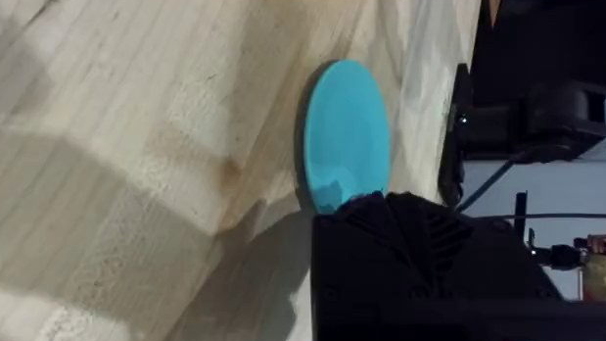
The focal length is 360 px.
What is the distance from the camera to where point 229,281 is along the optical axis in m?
0.158

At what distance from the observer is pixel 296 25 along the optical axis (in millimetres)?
195

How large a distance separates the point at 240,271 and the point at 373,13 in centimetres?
21.7

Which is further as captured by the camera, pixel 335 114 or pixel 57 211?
pixel 335 114

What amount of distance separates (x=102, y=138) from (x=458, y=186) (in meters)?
0.444

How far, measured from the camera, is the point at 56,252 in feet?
0.337

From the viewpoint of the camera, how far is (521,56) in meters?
1.892

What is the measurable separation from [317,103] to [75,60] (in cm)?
12.2

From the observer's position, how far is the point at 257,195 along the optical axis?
172 millimetres

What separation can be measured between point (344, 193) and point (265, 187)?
0.230 feet

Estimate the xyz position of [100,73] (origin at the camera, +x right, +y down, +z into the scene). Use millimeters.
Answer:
(-64, -31, 112)

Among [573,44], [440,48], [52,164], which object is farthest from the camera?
[573,44]

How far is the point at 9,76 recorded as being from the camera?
9.3 centimetres

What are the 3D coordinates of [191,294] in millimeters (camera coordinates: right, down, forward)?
(-44, 49, 141)

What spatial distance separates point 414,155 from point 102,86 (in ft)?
1.002

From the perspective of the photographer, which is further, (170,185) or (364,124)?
(364,124)

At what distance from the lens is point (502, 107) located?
0.449 m

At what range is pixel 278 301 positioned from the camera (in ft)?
0.610

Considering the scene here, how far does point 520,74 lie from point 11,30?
2181 mm

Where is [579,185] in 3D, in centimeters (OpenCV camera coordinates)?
(129.2, 7.1, 166.8)

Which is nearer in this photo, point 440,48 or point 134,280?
point 134,280

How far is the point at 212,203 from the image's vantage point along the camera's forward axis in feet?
0.490

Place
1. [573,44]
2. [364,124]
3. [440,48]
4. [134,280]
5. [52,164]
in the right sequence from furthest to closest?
[573,44]
[440,48]
[364,124]
[134,280]
[52,164]
